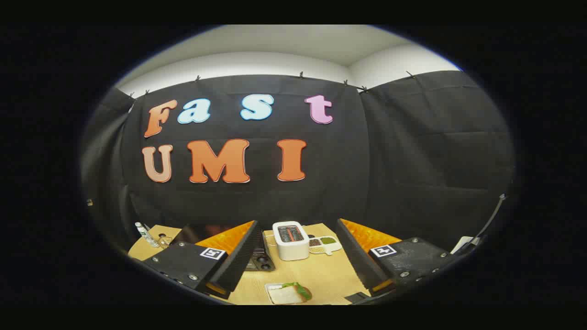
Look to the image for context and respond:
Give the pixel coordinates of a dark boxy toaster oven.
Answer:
(259, 261)

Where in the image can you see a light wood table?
(330,274)

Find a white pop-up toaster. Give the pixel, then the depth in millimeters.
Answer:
(290, 239), 581 millimeters

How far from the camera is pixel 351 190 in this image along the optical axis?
99.4cm

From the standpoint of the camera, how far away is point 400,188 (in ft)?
2.74

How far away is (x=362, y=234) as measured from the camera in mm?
108

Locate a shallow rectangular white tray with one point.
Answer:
(283, 294)

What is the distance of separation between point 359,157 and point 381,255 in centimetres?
104.1

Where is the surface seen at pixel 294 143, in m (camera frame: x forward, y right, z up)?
(0.891, -0.017, 0.192)

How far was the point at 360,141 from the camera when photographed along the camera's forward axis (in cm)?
102.6

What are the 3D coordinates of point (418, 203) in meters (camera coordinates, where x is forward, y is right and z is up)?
(0.707, 0.775, -0.236)

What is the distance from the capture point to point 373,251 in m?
0.07

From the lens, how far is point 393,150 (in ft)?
2.92

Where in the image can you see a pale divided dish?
(325,244)

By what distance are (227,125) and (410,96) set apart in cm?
127.3

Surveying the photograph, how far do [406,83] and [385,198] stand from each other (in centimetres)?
103.5

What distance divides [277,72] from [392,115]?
1.48 metres

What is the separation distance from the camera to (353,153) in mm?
1003

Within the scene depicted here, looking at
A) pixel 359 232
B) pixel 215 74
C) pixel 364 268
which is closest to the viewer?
pixel 364 268

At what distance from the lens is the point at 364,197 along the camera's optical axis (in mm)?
1022

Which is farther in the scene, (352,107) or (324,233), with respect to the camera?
(352,107)

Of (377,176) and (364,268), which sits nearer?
(364,268)
